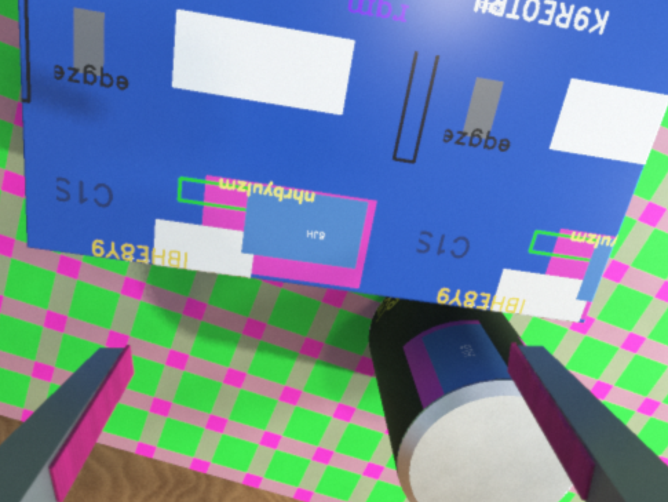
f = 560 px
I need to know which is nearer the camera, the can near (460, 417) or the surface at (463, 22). The surface at (463, 22) is closer.
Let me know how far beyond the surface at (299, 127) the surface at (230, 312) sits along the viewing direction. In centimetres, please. About 12.8 cm.
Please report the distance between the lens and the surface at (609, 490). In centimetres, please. 7.4 cm.
